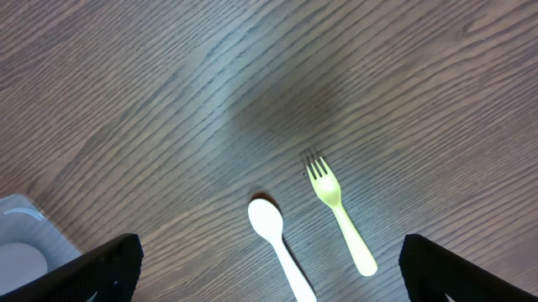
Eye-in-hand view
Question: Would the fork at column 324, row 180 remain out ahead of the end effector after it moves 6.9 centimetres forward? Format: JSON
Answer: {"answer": true}

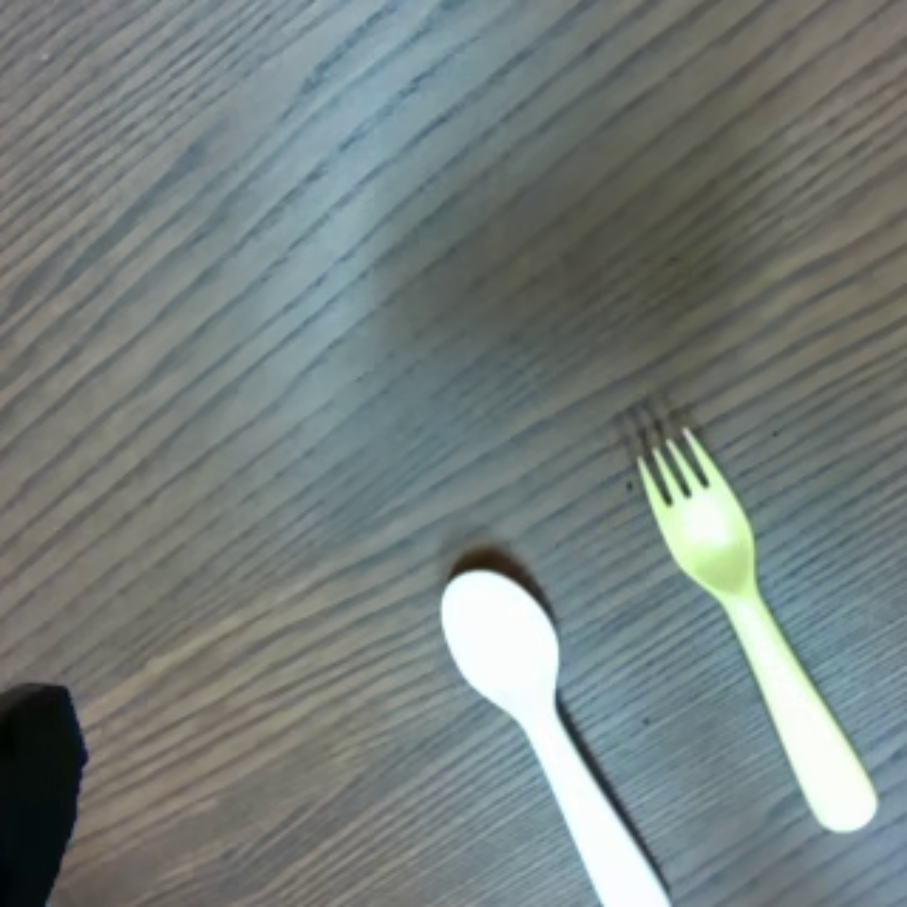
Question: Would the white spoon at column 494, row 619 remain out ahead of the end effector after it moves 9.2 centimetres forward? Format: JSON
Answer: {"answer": true}

